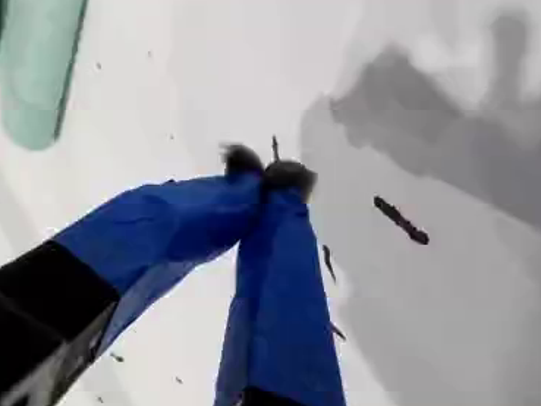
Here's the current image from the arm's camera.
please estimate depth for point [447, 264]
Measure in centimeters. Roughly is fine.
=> 16 centimeters.
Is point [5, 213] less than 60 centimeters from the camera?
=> Yes.
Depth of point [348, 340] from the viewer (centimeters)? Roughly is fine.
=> 19 centimeters.
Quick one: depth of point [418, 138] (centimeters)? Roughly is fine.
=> 17 centimeters.
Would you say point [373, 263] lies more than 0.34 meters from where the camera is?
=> No.
